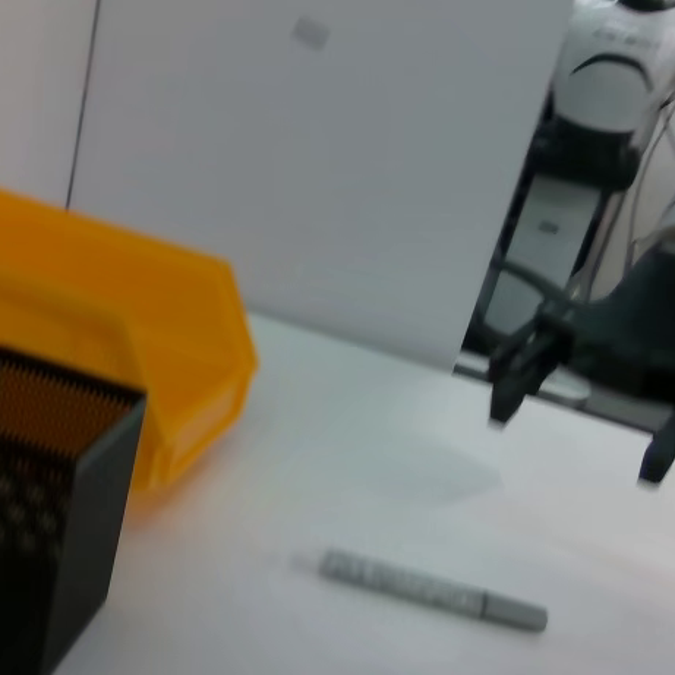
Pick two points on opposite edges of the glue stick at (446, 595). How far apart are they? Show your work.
Real span ≈ 11.4 cm
Edges: (323, 562), (546, 622)
Span in the image = √((546 - 323)² + (622 - 562)²) = 231 px
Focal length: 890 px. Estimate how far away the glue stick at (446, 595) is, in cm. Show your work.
Distance from the camera = focal length · real span / span in the image = 890 · 11.4 / 231 = 43.9 cm
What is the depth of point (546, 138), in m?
2.301
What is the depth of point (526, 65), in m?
0.726
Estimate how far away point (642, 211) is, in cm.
243.1
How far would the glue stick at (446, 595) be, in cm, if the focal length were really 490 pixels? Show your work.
Distance from the camera = focal length · real span / span in the image = 490 · 11.4 / 231 = 24.2 cm
